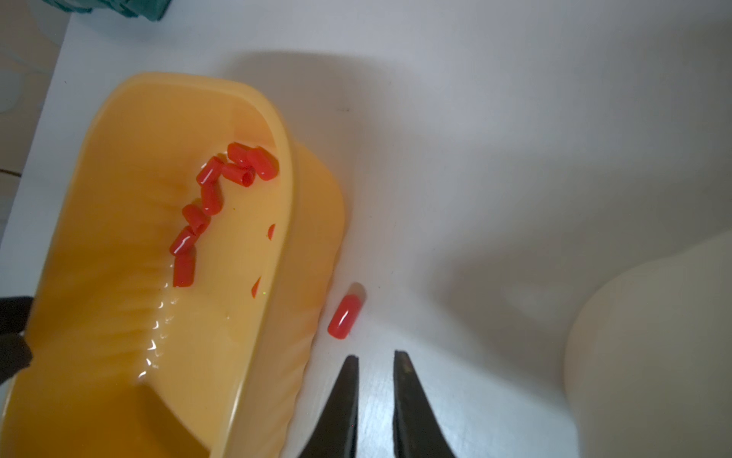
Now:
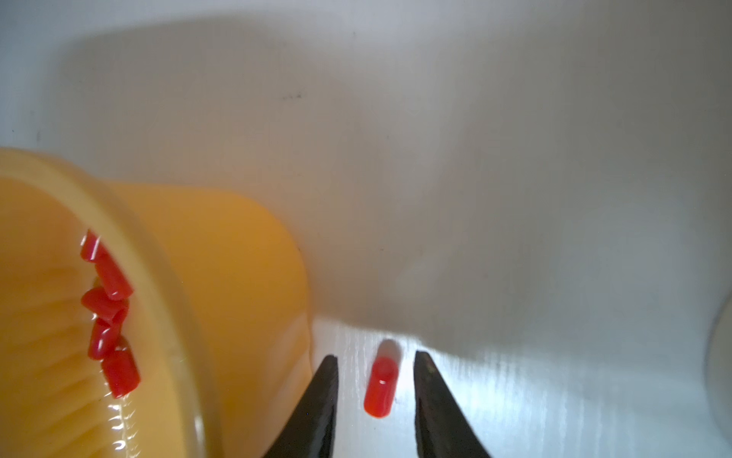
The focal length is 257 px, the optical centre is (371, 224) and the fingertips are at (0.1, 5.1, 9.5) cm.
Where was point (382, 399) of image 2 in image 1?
[344, 325]
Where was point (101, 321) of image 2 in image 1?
[190, 229]
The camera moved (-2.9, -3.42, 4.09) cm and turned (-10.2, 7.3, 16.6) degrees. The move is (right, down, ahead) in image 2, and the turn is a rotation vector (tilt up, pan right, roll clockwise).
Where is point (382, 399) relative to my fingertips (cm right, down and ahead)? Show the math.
Match in image 1: (344, 325)
Lens distortion: small
Corrected for the turn = (344, 325) rotated by (10.2, -7.3, -16.6) degrees = (336, 285)
Shift in y = 285 − 399 = -114 px
Pixels from centre = 285 − 224 = 61 px
Depth = (focal length × move down − pixels from centre × move ahead) / shift = (257 × (-3.42) − 61 × 4.09) / (-114) = (-878.94 − 249.49) / (-114) = -1128.43 / (-114) = 9.9 cm
Right of the camera ≈ 0.4 cm
Down from the camera ≈ 6.3 cm
Offset = (right, down, depth) − fingertips = (0.4, 6.3, 9.9) − (0.1, 5.1, 9.5) = (0.3, 1.2, 0.4) cm
Between the fingers? maybe
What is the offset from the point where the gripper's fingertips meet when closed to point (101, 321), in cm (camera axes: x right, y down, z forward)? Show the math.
Match in image 1: (190, 229)
Lens distortion: small, but non-square pixels can throw off triangulation
Depth ≈ 13.4 cm
Right of the camera ≈ -14.2 cm
Down from the camera ≈ 4.8 cm
Offset = (right, down, depth) − fingertips = (-14.2, 4.8, 13.4) − (0.1, 5.1, 9.5) = (-14.3, -0.3, 3.9) cm
Between the fingers? no
